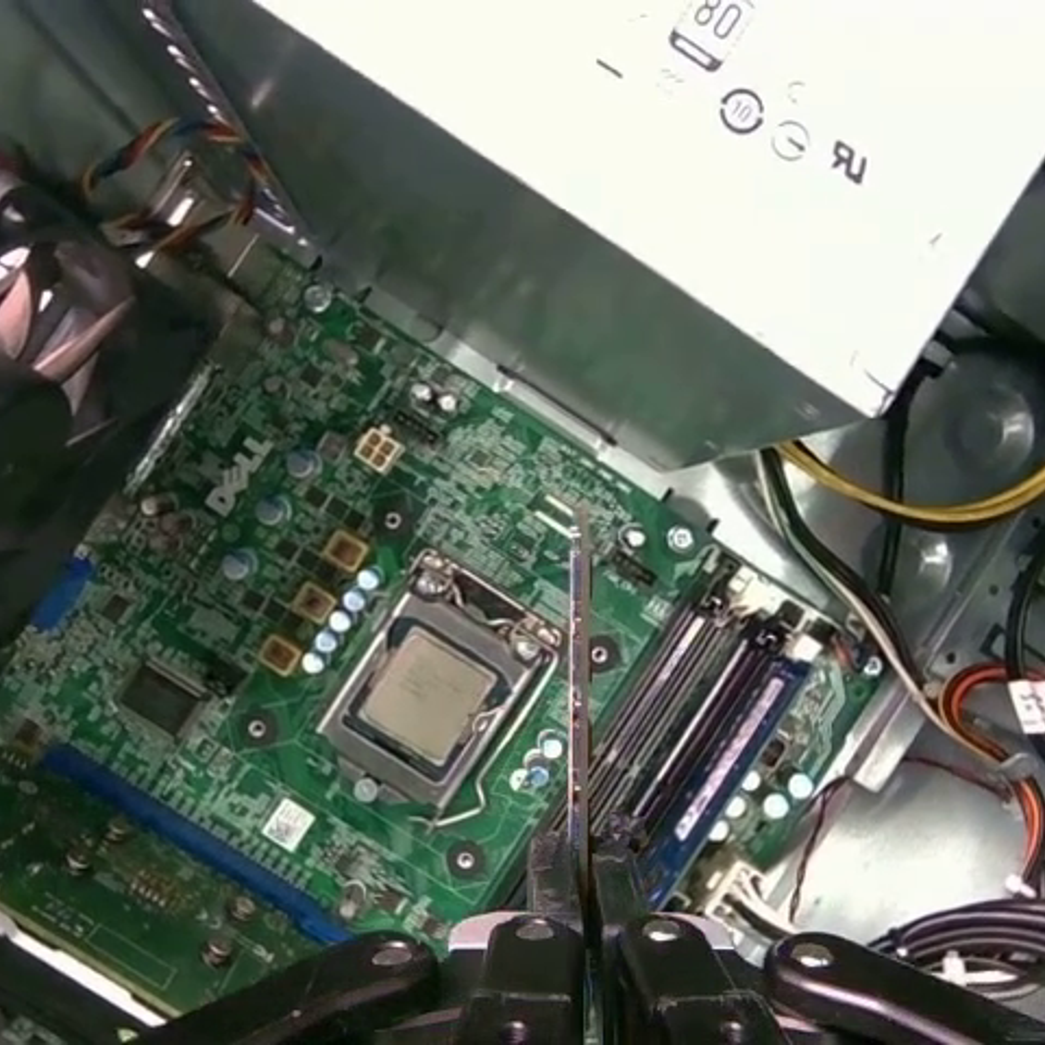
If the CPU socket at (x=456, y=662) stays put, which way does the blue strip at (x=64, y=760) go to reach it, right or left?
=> right
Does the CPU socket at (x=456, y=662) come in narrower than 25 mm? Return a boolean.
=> false
